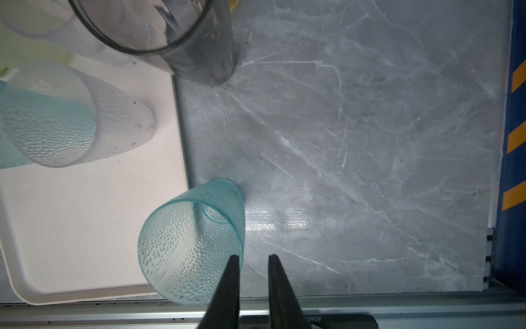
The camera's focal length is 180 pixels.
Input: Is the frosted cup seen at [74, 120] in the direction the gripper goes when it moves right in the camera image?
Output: no
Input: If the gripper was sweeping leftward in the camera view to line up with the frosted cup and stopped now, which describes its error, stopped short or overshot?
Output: stopped short
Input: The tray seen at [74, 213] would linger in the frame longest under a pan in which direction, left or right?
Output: left
